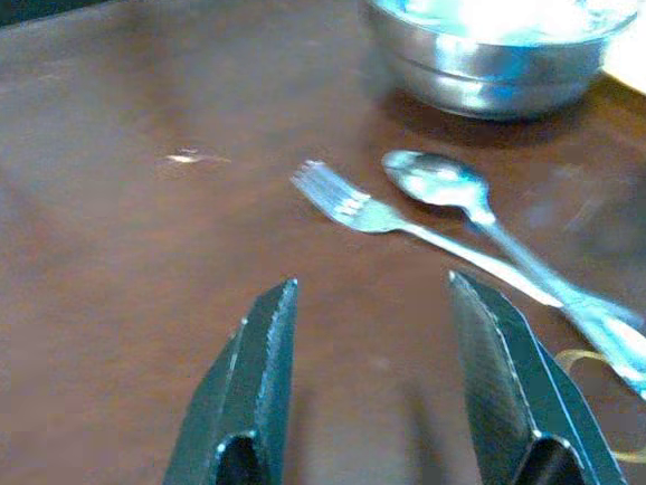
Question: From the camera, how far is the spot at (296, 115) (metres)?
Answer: Approx. 0.314 m

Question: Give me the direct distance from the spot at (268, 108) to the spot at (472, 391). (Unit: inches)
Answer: Approx. 10.7 in

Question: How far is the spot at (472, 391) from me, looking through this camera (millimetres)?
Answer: Approx. 91 mm

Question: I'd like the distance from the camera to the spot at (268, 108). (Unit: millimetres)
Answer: Approx. 322 mm

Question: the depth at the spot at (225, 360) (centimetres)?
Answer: Approx. 8.0 cm

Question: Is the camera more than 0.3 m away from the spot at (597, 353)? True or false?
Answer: False

